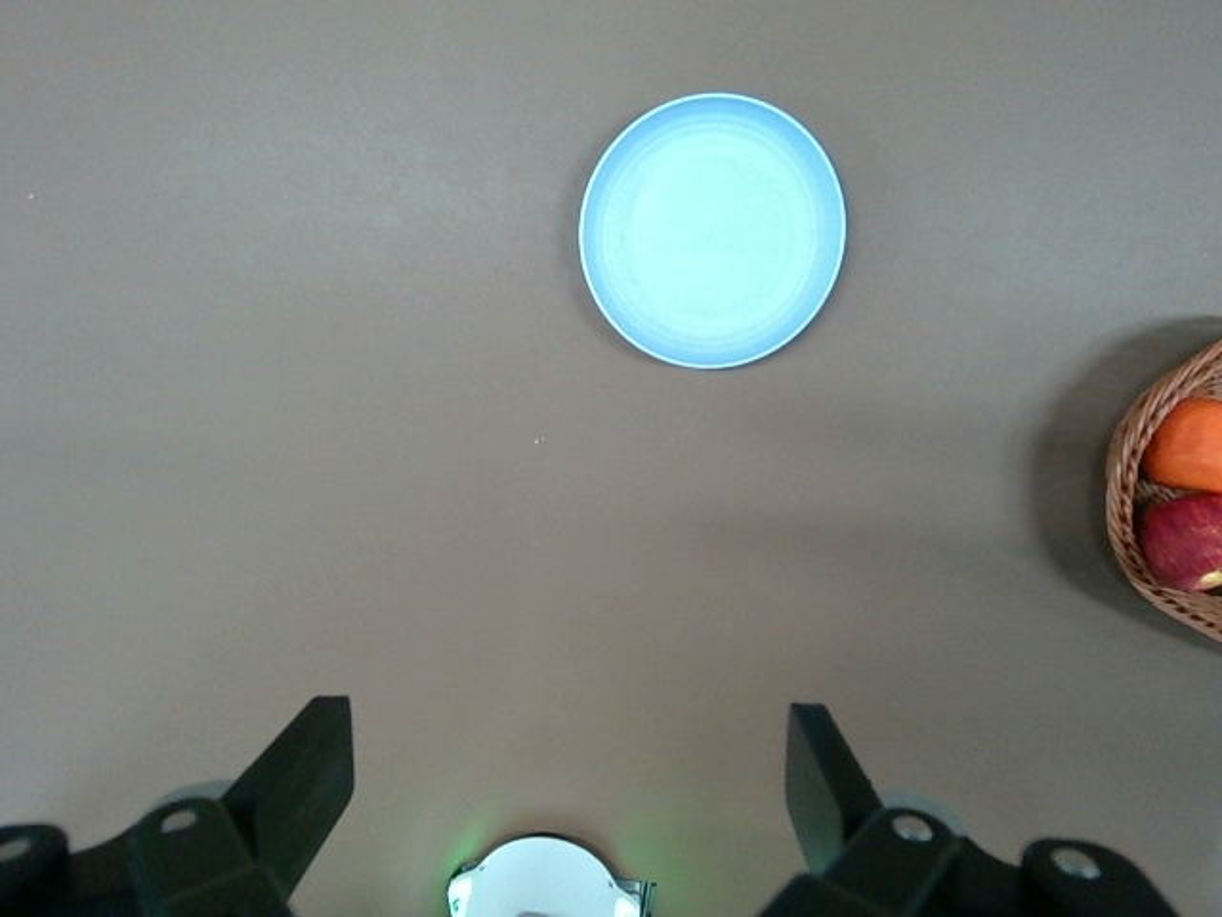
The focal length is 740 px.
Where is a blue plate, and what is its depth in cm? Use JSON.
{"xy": [715, 201], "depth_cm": 56.5}
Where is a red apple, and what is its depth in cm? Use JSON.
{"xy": [1180, 530], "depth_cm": 52.4}
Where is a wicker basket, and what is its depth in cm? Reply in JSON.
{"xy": [1127, 447], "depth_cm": 53.6}
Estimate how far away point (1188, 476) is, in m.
0.532
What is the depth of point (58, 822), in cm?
74.1
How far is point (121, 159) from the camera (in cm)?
58.6
